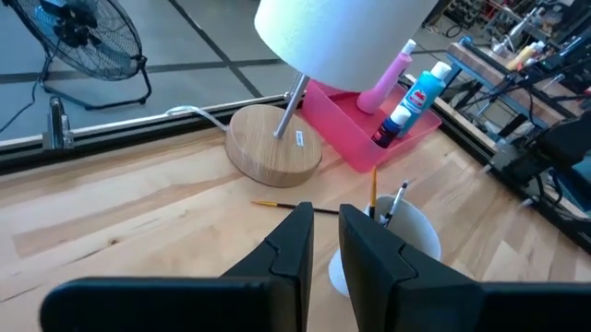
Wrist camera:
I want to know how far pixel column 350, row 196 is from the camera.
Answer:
17.9 in
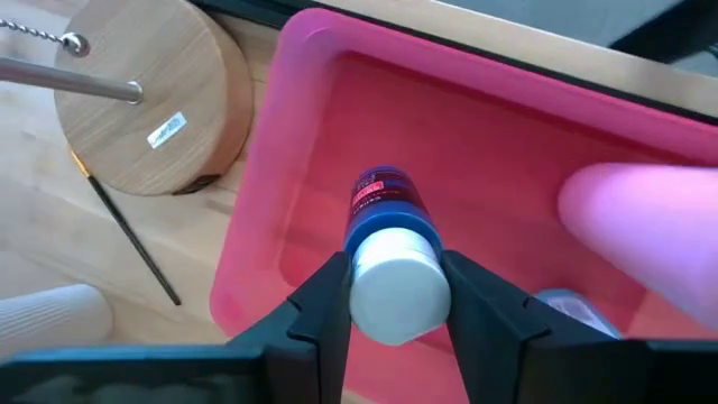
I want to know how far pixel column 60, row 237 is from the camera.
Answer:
12.4 in
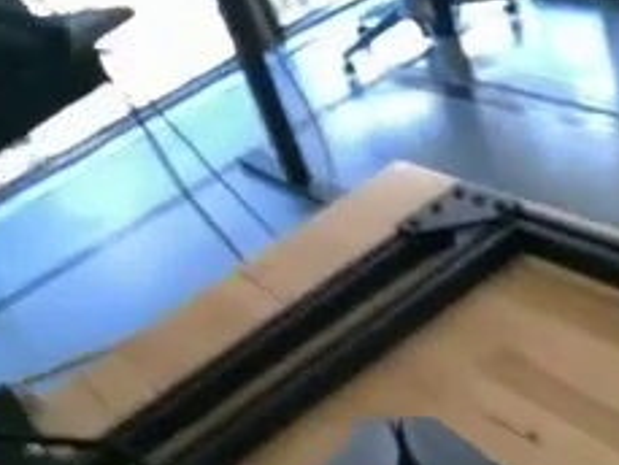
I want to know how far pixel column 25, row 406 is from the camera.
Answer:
22.2 in
